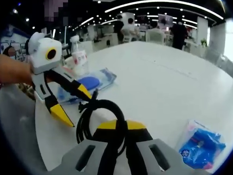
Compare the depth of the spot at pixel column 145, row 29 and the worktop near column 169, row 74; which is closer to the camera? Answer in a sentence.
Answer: Of the spot at pixel column 145, row 29 and the worktop near column 169, row 74, the one in front from the camera's view is the worktop near column 169, row 74.
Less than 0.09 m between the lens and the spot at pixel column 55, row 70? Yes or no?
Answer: No.
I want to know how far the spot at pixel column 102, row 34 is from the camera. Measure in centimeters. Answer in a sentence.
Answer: The spot at pixel column 102, row 34 lies at roughly 447.7 cm from the camera.
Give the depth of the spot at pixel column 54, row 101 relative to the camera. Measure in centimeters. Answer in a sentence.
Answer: The distance between the lens and the spot at pixel column 54, row 101 is 11.5 cm.
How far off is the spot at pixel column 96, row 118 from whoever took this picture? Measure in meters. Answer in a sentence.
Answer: Measured from the camera, the spot at pixel column 96, row 118 is 0.181 m away.
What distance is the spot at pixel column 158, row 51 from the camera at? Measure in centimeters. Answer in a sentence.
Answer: From the lens, the spot at pixel column 158, row 51 is about 54.4 cm away.
